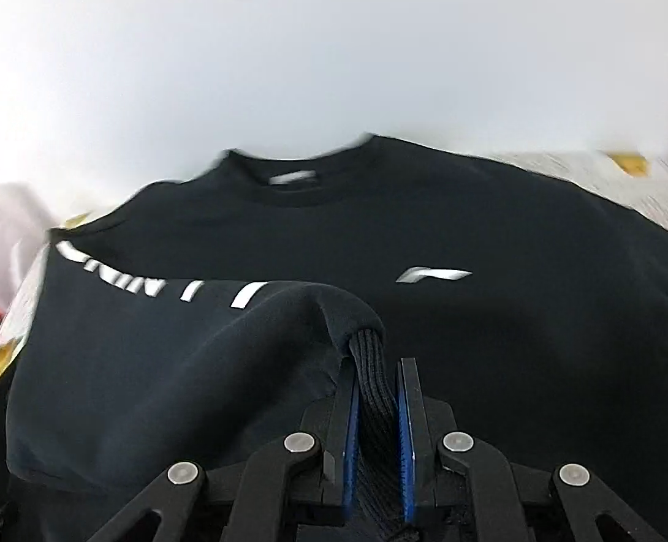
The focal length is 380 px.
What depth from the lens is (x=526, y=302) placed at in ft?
0.723

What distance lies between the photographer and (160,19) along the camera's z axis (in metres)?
0.307

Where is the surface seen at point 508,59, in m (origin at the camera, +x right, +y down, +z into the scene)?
(0.173, -0.219, 0.312)

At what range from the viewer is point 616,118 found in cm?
32.6

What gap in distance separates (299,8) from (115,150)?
30.9cm

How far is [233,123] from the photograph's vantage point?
403 mm

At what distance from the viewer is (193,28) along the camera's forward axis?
1.042ft

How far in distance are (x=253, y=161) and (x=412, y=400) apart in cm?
37.0

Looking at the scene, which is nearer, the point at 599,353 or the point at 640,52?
the point at 599,353

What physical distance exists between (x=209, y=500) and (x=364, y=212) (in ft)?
0.912

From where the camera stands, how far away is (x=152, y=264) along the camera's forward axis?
1.074ft

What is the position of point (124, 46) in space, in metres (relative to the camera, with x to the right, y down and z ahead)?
(-0.249, -0.255, 0.327)

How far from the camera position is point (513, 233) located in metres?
0.260

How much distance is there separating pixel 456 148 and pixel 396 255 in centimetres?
19.5

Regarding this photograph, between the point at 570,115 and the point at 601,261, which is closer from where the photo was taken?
the point at 601,261

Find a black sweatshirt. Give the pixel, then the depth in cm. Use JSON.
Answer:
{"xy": [493, 334], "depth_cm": 21.5}

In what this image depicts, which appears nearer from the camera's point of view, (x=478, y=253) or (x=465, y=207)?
(x=478, y=253)

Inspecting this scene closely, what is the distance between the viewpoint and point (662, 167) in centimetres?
30.1
